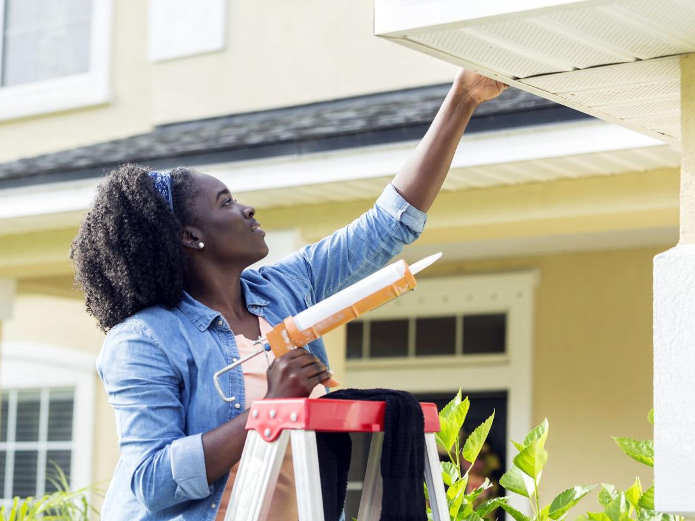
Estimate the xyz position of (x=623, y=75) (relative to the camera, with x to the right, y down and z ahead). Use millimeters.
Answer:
(601, -404, 4446)

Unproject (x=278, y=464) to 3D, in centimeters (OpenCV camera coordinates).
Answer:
(-13, 38, 382)

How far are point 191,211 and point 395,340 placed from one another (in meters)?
10.4

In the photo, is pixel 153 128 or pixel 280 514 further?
pixel 153 128

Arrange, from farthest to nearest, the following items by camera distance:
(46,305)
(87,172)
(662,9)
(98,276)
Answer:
(46,305), (87,172), (98,276), (662,9)

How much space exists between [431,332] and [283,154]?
4949 millimetres

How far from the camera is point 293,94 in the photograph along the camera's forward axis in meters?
13.6

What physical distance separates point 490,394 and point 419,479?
10.3 meters

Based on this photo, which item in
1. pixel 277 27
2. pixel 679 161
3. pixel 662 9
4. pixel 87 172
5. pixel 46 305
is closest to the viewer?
pixel 662 9

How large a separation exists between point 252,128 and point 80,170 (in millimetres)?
1009

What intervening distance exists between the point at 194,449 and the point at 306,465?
0.32 m

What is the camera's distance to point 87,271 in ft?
15.3

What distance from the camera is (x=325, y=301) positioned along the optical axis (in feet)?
12.9

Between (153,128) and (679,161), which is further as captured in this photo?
(153,128)

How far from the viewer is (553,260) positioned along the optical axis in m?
13.9

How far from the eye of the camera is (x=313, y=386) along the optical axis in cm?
394

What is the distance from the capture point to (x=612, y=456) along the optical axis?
1315 cm

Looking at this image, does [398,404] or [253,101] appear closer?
[398,404]

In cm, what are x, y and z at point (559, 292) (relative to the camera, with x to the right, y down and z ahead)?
(143, 21, 1381)

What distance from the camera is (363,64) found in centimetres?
1318

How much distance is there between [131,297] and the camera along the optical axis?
452 cm

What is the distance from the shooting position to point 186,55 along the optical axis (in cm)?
1449

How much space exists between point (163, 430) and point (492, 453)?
10238 mm
